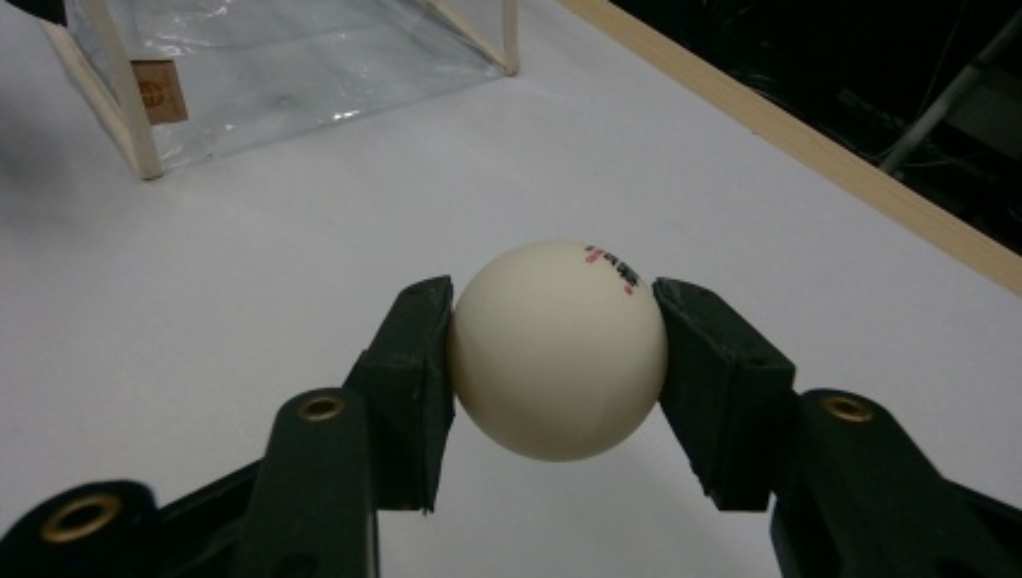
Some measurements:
> What depth would a depth sensor at the camera report for the ping-pong ball? Tell me briefly.
The camera sees the ping-pong ball at a depth of 8.2 cm.
> How long would the small tan label be if I held it up to a ruler? Tell me briefly.
The object referred to as the small tan label is roughly 2.8 cm long.
> If I'm looking through this camera, how far away is the small tan label? Tell me briefly.
The small tan label sits 24.5 cm from the camera.
